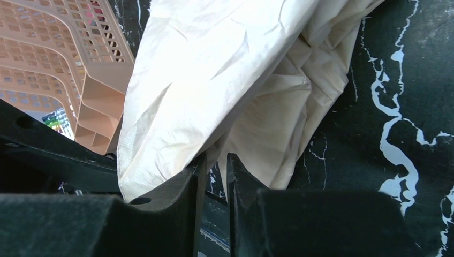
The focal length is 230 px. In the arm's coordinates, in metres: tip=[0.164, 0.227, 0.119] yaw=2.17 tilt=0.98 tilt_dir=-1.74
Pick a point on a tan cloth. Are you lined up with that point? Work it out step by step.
Tan cloth: at (239, 82)
Spot straight below the gripper: (265, 141)
Offset right in the image ~ 0.034 m (as if seen from straight overhead; perspective puts the point's pixel left of the landing spot)
Offset up in the image ~ 0.050 m
Image right, in the arm's axes = (cos(yaw), sin(yaw)) = (cos(2.17), sin(2.17)) = (-0.564, 0.826)
Image up, in the arm's axes = (-sin(yaw), cos(yaw)) = (-0.826, -0.564)
Move = offset right * image right + offset up * image up = 0.034 * (-0.564, 0.826) + 0.050 * (-0.826, -0.564) = (-0.060, 0.000) m
Goal = tip + move = (0.164, 0.227) + (-0.060, 0.000) = (0.104, 0.227) m
Distance to move = sqrt((-0.060)**2 + 0.000**2) = 0.060 m
Lined up (within 0.02 m)? 0.060 >= 0.02, so no
